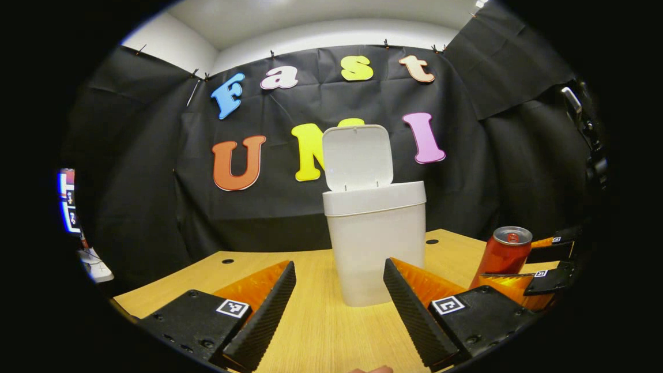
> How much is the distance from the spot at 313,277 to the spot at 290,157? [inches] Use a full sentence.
Going straight from the spot at 313,277 to the spot at 290,157 covers 22.2 in.
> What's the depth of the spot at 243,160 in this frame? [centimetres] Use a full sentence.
The spot at 243,160 is at a depth of 77.7 cm.
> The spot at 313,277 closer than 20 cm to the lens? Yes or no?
No.
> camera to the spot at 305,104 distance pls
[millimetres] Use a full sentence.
The spot at 305,104 is at a depth of 824 mm.
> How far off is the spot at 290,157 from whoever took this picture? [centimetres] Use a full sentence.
From the lens, the spot at 290,157 is about 79.5 cm away.
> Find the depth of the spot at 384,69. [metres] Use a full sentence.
Along the camera's viewing axis, the spot at 384,69 is 0.851 m out.
